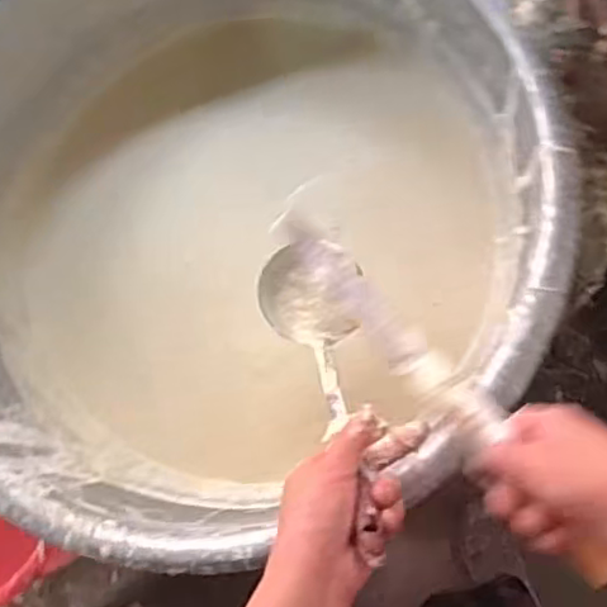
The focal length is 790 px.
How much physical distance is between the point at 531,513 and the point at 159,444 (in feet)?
1.43

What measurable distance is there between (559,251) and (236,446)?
1.242 feet

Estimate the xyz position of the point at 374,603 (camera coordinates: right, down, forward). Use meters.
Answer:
(0.117, 0.491, 1.251)

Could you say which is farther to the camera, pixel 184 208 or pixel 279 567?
pixel 184 208

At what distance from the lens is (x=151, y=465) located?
0.77 m

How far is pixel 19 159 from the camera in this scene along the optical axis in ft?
2.67

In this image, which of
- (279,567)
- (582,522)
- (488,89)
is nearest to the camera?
(582,522)

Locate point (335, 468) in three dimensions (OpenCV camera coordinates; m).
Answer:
(0.021, 0.105, 0.492)

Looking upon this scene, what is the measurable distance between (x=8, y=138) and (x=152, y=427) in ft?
1.01

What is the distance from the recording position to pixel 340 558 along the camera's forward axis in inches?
18.23

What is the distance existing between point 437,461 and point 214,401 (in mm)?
293

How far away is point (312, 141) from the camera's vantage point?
86.1cm

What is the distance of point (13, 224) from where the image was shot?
0.82 metres

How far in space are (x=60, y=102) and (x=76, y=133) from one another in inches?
1.33

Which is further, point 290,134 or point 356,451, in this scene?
point 290,134

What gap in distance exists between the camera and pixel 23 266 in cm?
81.0

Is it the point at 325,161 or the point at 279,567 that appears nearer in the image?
the point at 279,567

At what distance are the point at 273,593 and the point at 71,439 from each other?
0.38m

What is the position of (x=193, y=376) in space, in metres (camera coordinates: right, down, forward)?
(-0.106, 0.075, 0.796)

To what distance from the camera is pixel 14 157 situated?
81.1cm

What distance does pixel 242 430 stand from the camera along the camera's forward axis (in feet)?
2.61

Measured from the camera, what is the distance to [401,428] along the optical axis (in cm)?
54.0

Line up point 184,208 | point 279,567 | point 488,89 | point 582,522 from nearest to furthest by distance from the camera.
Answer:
point 582,522
point 279,567
point 488,89
point 184,208
